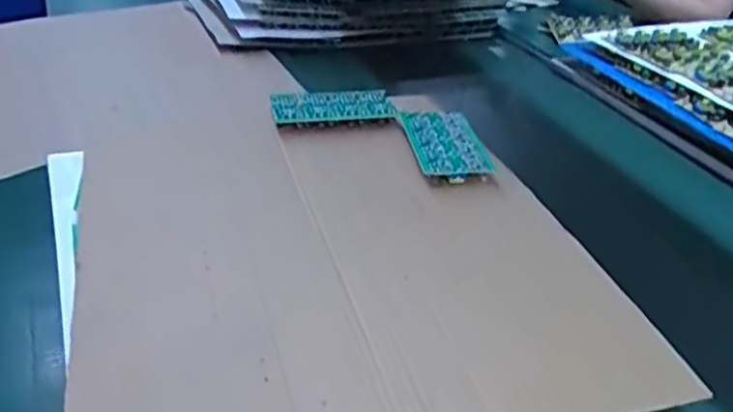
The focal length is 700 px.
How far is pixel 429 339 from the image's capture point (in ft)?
2.85

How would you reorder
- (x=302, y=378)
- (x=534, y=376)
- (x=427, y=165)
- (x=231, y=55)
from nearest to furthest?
(x=427, y=165)
(x=302, y=378)
(x=534, y=376)
(x=231, y=55)

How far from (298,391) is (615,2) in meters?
1.26

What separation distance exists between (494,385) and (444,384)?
70mm

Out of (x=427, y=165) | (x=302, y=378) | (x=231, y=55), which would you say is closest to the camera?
(x=427, y=165)

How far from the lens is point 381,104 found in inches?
33.09

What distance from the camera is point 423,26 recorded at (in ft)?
4.24

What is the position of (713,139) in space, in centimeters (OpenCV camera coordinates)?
(43.9, -8.4, 88.3)

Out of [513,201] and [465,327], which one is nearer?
[513,201]

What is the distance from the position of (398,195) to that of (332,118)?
15.3cm

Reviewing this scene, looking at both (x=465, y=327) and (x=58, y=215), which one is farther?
(x=465, y=327)

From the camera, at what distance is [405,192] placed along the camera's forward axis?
715 mm

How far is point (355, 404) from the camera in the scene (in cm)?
89.5

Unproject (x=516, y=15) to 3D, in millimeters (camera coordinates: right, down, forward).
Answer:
(305, -385, 1416)

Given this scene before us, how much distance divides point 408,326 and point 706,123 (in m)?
0.47

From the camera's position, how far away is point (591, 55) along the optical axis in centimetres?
114.3

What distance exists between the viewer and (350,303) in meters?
0.79

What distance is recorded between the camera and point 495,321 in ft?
2.87

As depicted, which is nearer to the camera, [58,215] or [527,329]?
[58,215]

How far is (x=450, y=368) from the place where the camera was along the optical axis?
2.971 ft

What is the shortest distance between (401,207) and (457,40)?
0.67 meters

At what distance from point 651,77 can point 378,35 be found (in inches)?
18.95

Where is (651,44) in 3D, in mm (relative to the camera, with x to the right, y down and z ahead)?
(447, -253, 1097)
